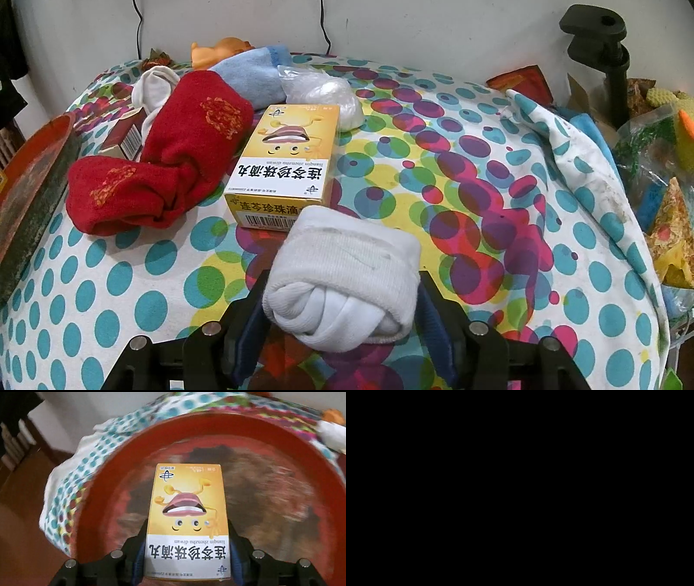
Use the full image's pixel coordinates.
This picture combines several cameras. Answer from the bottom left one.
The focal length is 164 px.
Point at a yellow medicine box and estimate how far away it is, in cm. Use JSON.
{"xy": [187, 516], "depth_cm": 10.1}
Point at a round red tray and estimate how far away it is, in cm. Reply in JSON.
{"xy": [322, 481], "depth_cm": 16.7}
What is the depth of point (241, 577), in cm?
6.5
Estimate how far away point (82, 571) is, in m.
0.061
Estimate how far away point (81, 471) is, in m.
0.408
